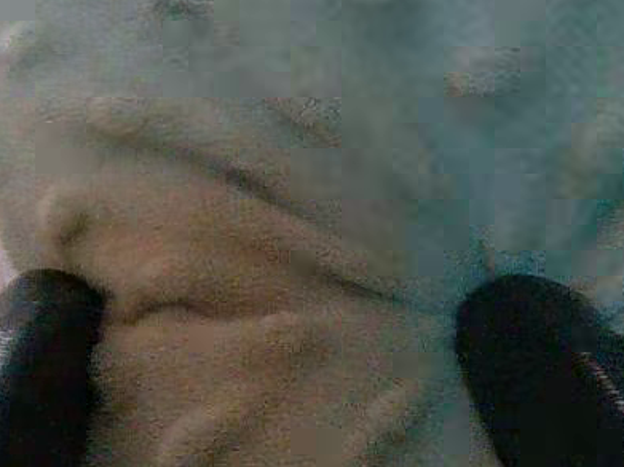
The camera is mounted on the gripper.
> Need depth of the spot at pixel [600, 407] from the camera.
0.071 metres
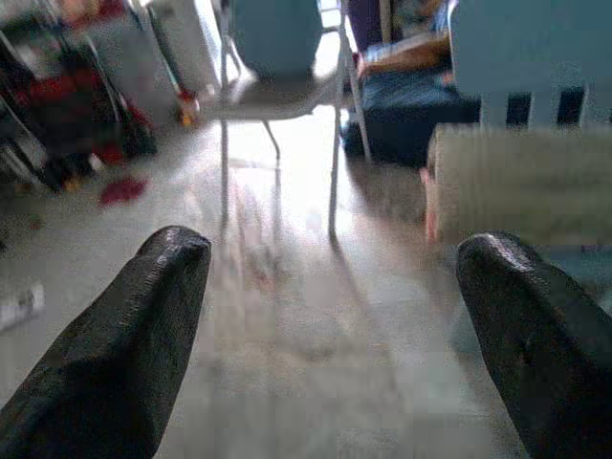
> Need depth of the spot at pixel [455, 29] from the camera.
0.690 metres
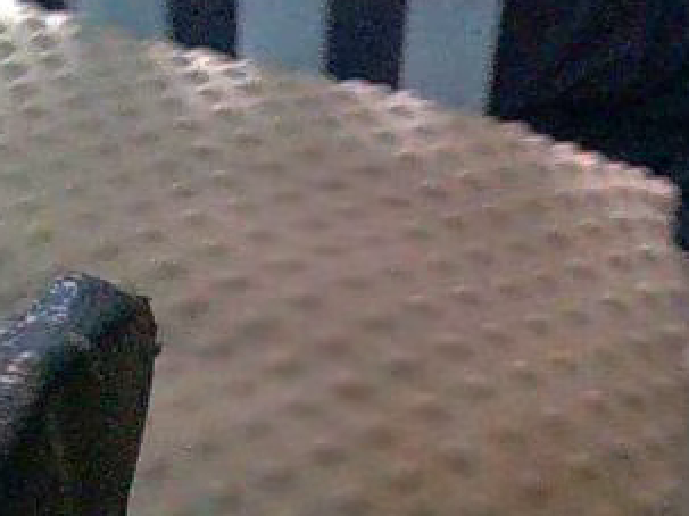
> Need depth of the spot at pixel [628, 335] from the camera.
0.342 metres
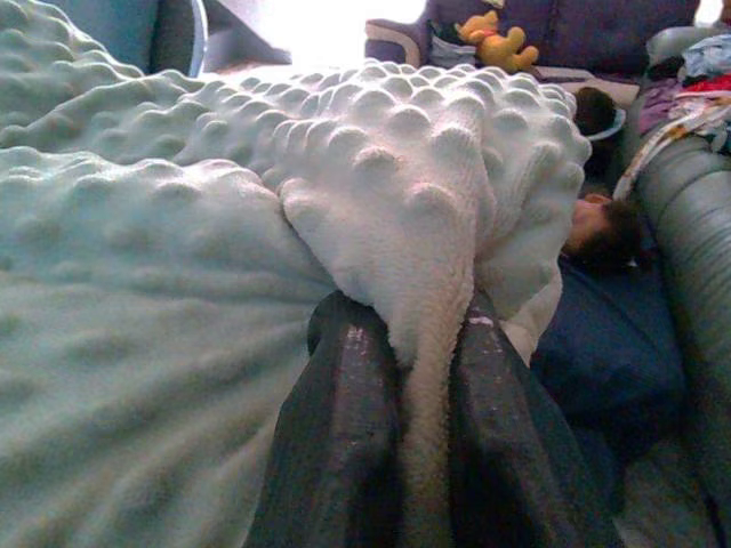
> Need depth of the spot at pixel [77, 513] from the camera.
0.073 metres
